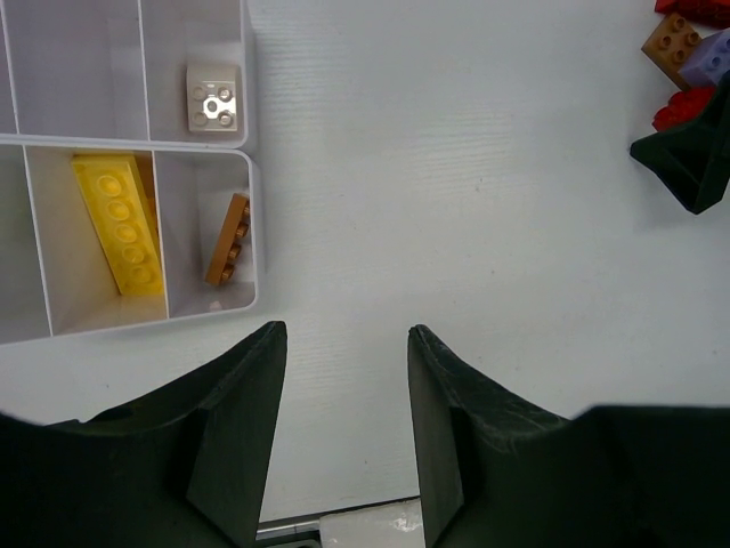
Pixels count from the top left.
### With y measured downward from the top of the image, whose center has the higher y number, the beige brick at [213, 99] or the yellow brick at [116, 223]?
the yellow brick

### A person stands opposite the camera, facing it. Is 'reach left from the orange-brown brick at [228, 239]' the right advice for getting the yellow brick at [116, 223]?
no

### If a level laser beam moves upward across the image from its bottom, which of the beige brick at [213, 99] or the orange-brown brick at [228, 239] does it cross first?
the orange-brown brick

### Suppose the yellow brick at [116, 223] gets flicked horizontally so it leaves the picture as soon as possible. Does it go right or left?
left

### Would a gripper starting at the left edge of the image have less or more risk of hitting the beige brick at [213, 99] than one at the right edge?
more

